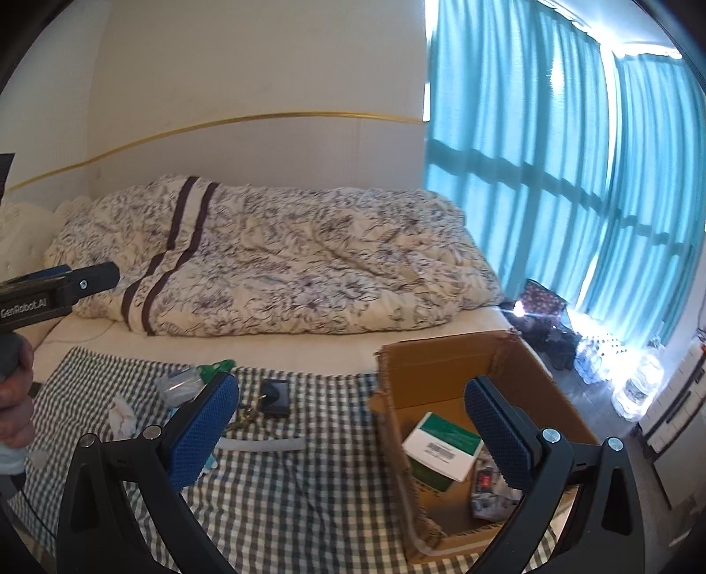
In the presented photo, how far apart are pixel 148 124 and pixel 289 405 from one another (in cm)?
156.8

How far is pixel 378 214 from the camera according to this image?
2.601 feet

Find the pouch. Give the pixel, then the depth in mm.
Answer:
(276, 395), 415 mm

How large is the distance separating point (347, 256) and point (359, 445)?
1.622 feet

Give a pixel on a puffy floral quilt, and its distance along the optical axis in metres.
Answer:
[274,261], 0.764 metres

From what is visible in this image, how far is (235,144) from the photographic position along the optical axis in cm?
105.3

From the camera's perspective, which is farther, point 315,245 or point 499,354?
point 315,245

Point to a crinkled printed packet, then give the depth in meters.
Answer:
(488,490), 0.264 meters

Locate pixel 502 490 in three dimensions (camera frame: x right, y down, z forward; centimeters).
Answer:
(19.6, 25.3, 24.9)

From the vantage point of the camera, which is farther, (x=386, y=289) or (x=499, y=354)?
(x=386, y=289)

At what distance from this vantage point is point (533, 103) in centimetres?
102.0

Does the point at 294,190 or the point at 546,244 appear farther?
the point at 546,244

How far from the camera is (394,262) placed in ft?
2.267

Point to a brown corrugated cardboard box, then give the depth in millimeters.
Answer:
(446, 358), 381 millimeters

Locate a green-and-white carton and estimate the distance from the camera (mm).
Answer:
(444, 448), 280 mm

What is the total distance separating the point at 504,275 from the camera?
162.1cm

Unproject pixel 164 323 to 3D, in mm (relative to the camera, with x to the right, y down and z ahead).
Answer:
(-471, 67, 562)

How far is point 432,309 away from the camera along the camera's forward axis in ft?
1.929

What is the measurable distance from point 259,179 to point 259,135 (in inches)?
8.51

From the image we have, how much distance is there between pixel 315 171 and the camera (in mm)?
1164

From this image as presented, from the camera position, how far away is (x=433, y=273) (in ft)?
2.062

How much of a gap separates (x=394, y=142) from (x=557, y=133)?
1112mm
